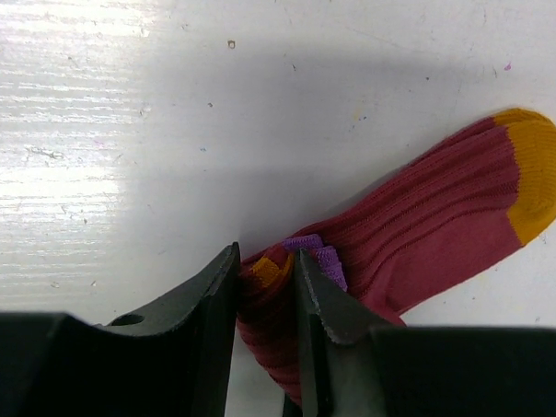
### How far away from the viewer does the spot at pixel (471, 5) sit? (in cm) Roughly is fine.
Close to 14 cm.

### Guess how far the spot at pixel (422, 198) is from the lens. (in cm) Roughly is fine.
It's roughly 16 cm from the lens.

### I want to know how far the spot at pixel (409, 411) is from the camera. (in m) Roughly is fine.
Its depth is about 0.03 m.

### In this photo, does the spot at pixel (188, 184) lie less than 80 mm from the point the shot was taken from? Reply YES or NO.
NO

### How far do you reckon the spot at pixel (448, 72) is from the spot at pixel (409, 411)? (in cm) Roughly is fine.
About 16 cm, straight-line.

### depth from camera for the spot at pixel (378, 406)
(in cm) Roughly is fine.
The depth is 3 cm.

